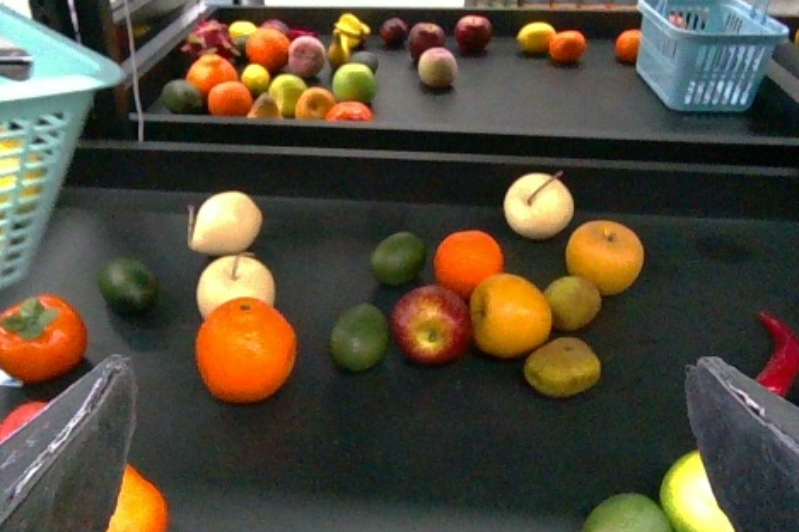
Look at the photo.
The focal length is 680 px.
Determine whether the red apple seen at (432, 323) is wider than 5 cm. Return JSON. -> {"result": true}
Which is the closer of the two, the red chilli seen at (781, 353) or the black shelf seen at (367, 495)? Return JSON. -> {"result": "black shelf"}
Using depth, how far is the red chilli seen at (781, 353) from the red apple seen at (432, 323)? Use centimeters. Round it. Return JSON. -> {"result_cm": 35}
